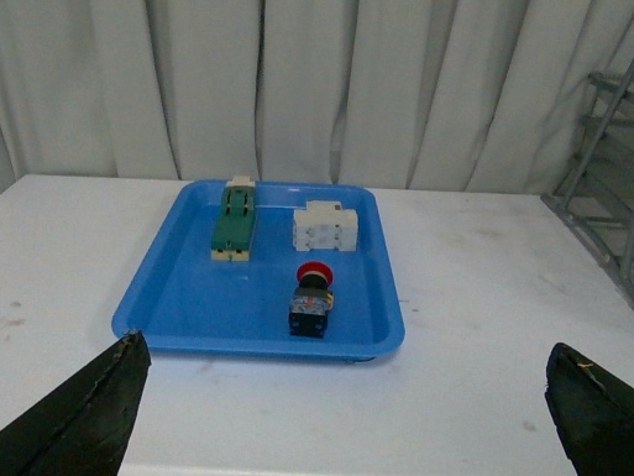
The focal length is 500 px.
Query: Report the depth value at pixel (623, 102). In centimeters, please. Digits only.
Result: 58.1
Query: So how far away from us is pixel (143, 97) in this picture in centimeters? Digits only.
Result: 65.6
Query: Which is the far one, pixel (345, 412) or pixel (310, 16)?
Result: pixel (310, 16)
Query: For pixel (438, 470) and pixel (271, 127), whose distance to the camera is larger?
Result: pixel (271, 127)
